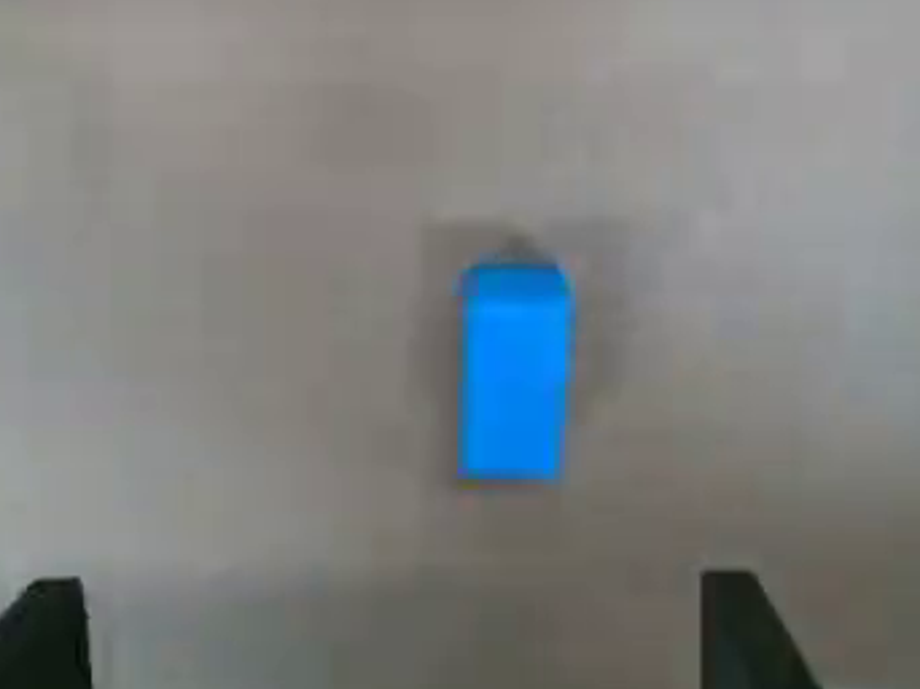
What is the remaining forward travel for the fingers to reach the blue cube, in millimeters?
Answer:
55 millimetres ahead.
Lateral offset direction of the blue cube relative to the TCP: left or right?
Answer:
Right, as far as I can tell.
